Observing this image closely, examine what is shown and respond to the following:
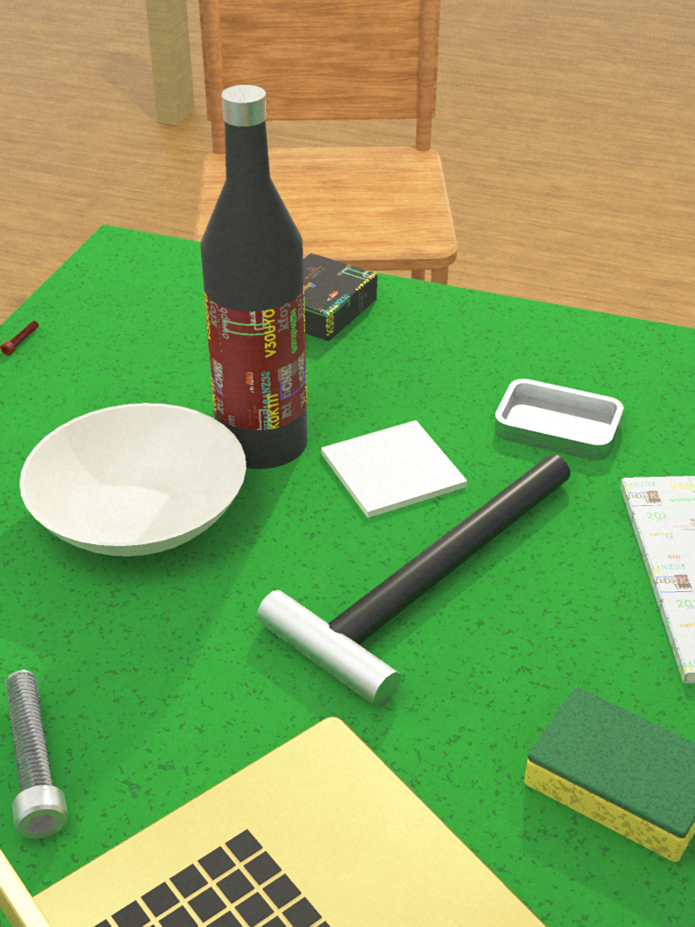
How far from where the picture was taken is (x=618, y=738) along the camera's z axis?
2.581 ft

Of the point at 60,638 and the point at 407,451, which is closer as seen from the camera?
the point at 60,638

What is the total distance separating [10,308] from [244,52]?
0.878m

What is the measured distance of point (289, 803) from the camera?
771mm

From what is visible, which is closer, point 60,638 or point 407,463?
point 60,638

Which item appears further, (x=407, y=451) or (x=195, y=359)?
(x=195, y=359)

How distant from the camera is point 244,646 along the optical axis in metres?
0.886

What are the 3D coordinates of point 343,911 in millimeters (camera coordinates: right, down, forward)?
(-2, 250, 716)

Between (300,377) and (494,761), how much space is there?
348 mm

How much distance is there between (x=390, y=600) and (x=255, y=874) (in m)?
0.226

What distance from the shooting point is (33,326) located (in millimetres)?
1187

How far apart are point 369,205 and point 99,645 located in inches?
58.04

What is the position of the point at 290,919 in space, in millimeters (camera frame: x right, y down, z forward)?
(-32, 253, 711)

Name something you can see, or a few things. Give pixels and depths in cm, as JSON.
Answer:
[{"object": "hammer", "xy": [402, 589], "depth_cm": 89.7}, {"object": "bowl", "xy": [133, 478], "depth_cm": 102.1}]

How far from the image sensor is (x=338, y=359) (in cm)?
115.8

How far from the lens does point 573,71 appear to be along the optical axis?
3866 mm

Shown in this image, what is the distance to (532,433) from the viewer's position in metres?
1.052

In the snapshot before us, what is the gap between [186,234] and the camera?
3.089 metres
